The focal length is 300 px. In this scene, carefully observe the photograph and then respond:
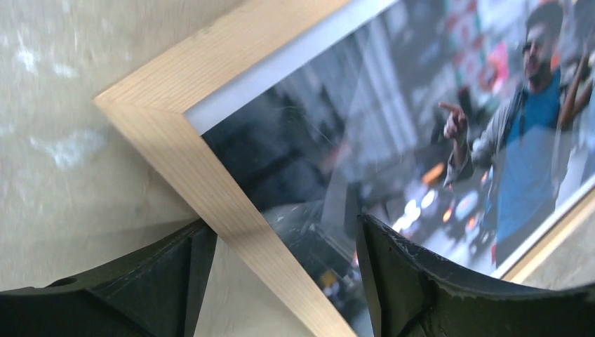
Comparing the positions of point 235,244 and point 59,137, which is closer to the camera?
point 59,137

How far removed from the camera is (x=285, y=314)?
0.197 metres

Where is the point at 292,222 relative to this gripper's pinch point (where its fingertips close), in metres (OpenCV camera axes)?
(0.003, 0.003, 0.021)

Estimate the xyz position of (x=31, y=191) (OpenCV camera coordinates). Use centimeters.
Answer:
(-10.3, 0.8, 11.3)

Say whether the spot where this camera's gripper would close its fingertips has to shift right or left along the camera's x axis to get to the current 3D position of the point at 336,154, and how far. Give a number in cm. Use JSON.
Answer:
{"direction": "right", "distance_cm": 2.7}

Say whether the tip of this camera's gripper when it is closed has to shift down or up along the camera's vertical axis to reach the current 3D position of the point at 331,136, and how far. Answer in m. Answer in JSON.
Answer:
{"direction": "up", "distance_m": 0.044}

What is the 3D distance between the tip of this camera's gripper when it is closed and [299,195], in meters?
0.022

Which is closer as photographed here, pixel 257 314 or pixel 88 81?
pixel 88 81

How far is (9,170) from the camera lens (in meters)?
0.108

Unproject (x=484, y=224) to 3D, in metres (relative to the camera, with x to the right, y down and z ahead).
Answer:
(0.151, 0.044, 0.248)

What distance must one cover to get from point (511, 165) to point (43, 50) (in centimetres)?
29.2

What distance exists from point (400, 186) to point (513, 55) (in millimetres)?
116

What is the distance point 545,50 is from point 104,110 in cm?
27.0

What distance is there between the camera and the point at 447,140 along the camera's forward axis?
7.84 inches

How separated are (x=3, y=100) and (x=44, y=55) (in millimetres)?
20

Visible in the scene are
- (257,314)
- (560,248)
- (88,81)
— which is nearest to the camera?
(88,81)

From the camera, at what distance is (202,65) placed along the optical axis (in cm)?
12.2

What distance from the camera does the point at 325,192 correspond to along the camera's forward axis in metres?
0.173

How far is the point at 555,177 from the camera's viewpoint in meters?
0.275

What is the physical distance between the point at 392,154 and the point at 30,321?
0.172 meters

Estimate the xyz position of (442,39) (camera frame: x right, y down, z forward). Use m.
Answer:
(0.080, -0.075, 0.171)

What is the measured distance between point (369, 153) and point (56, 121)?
0.146m

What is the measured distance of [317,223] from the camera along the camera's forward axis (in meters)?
0.178

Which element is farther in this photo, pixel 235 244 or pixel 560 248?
pixel 560 248

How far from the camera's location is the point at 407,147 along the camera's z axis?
0.614ft

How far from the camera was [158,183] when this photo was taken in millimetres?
133

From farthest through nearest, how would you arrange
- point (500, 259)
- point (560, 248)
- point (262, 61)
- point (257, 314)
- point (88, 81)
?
point (560, 248), point (500, 259), point (257, 314), point (262, 61), point (88, 81)
